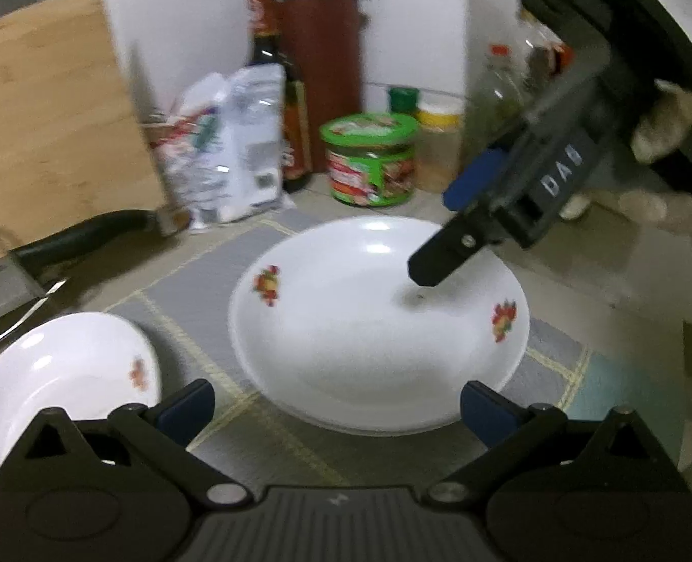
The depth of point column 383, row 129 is 0.357 m.
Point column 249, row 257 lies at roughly 0.324 m from the camera.
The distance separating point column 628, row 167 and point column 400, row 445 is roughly 0.188 m.
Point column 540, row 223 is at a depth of 0.114 m.
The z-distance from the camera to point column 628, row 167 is 0.145 m.
